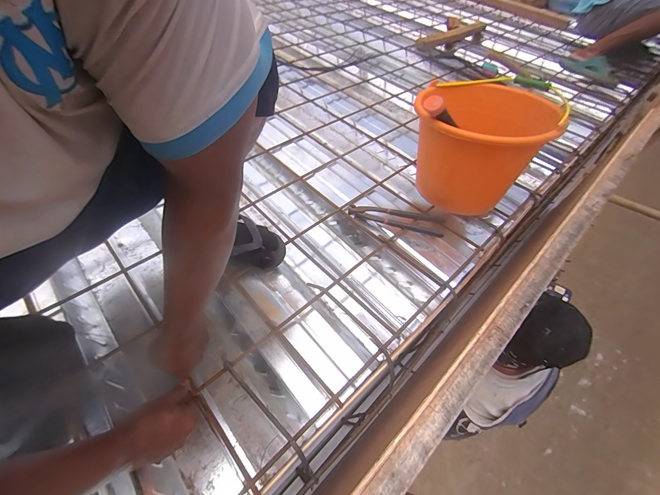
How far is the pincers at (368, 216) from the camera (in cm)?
69.9
